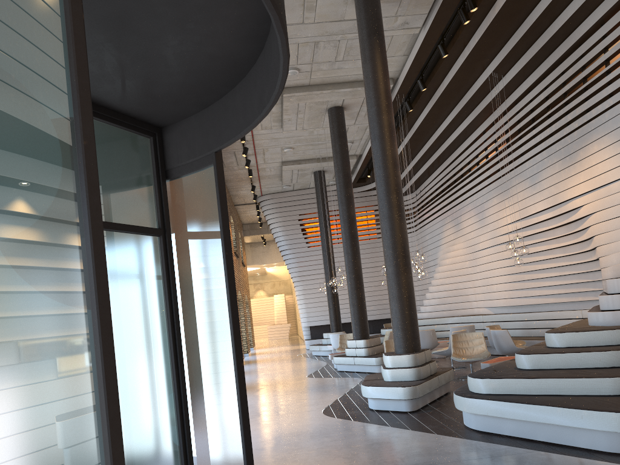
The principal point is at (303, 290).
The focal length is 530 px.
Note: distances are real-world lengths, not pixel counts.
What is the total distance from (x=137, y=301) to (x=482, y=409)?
3753mm

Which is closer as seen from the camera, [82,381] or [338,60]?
[82,381]

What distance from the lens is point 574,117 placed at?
8.77m

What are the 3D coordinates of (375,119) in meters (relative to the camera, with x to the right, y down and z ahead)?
(1.02, -2.45, 7.65)

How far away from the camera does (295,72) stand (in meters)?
10.4

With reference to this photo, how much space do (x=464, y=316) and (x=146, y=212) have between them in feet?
38.2

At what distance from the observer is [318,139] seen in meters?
14.7

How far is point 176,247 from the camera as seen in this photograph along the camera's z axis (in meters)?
3.50

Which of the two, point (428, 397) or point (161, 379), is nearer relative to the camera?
point (161, 379)

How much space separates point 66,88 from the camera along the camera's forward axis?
975mm

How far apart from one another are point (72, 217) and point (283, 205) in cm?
1980

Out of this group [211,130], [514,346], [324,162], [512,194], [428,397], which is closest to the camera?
[211,130]

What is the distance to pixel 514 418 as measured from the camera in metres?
5.08

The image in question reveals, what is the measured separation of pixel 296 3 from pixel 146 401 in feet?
22.6

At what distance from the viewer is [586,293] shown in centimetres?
1026

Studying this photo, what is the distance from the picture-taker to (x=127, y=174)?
10.6 ft

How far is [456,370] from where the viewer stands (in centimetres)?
1044

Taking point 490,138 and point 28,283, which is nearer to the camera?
point 28,283

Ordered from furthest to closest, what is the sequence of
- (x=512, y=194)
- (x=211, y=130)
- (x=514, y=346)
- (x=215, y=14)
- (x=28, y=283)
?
(x=512, y=194), (x=514, y=346), (x=211, y=130), (x=215, y=14), (x=28, y=283)

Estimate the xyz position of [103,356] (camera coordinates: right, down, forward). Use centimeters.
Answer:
(-36, 12, 95)

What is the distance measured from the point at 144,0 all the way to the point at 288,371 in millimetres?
11880

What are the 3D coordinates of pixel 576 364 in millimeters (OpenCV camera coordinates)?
(2783, 762, 5456)

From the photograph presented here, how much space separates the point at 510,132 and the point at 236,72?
9897mm
